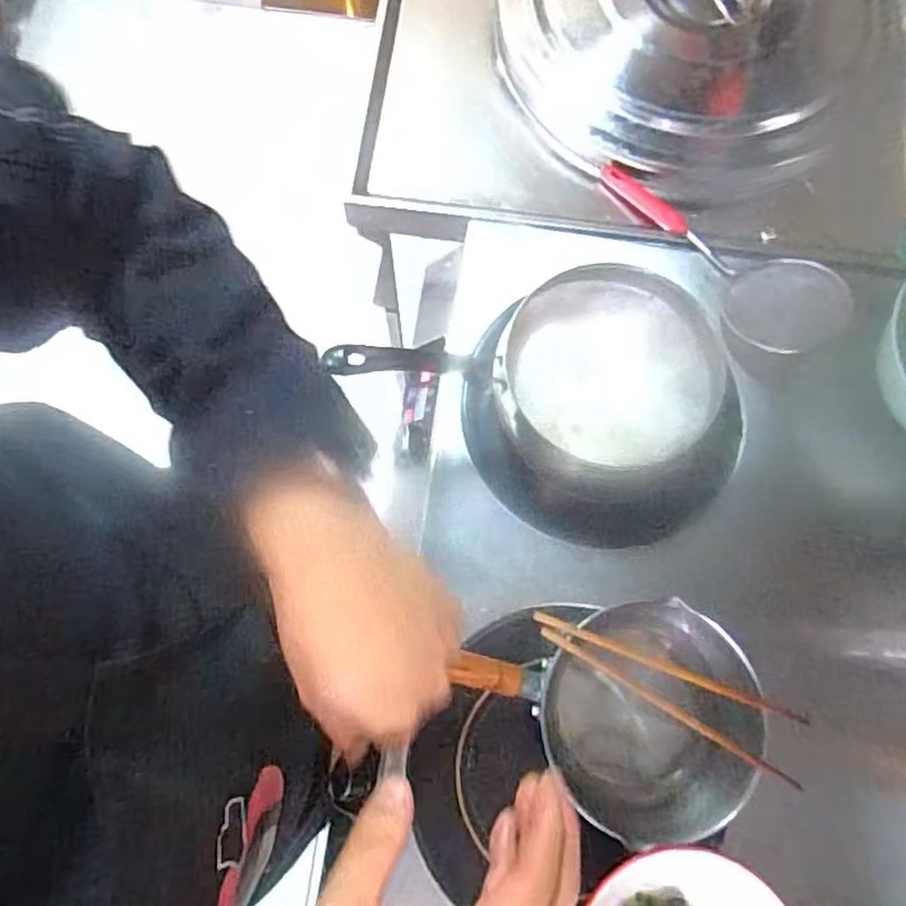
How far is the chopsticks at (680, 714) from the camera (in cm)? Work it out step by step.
Edge pixels: (534, 619), (800, 784)
Physical size: about 25.1 cm
Size in the image = sqrt((800 - 534)^2 + (784 - 619)^2) = 313 px
Focal length: about 700 px
Distance from the camera = focal length * physical size / size in the image = 700 * 25.1 / 313 = 56.1 cm
